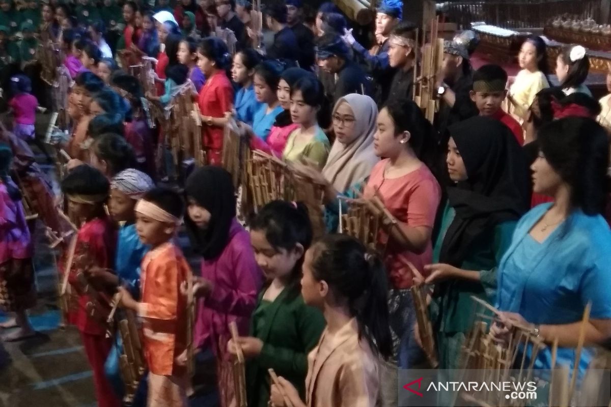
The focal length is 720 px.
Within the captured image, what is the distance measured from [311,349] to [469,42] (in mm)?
3175

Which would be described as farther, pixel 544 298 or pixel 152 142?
pixel 152 142

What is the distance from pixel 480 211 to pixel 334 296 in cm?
64

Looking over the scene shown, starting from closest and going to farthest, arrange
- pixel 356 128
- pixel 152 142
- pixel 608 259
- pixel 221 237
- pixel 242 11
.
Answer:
pixel 608 259
pixel 221 237
pixel 356 128
pixel 152 142
pixel 242 11

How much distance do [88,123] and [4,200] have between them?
665mm

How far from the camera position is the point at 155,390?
2453mm

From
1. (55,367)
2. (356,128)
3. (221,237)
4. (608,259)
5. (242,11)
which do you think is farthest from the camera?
(242,11)

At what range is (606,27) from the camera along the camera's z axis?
7523 mm

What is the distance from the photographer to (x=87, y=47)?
6668mm

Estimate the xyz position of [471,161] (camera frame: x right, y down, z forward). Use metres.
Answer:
(0.52, -0.13, 2.26)

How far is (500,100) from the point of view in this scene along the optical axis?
3.39 meters

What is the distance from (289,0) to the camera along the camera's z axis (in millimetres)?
6543

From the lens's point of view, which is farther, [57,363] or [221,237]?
[57,363]

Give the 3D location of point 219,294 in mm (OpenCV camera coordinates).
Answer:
(-299, 319, 2512)

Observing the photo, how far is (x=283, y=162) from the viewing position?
2814 millimetres

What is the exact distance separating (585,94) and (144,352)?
2.15m

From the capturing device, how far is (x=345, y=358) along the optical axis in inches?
70.0

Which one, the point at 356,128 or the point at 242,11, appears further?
the point at 242,11

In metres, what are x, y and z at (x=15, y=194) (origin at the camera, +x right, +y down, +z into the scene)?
(-1.47, -0.05, 3.66)

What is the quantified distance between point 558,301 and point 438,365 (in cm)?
73

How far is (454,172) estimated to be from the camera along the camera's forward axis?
7.59 feet

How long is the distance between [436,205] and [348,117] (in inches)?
27.0

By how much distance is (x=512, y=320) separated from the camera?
67.2 inches
